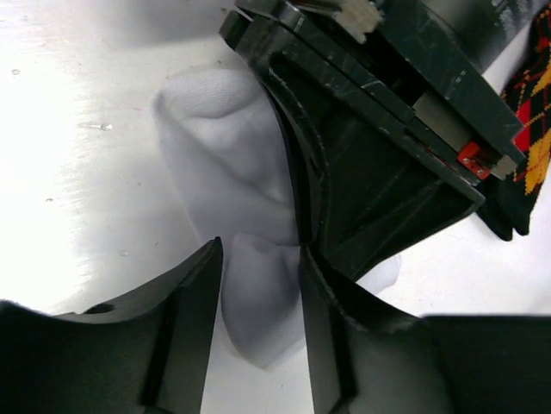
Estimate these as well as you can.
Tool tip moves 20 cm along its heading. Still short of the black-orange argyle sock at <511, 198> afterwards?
no
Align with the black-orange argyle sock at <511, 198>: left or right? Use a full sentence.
The lateral correction needed for the black-orange argyle sock at <511, 198> is to the right.
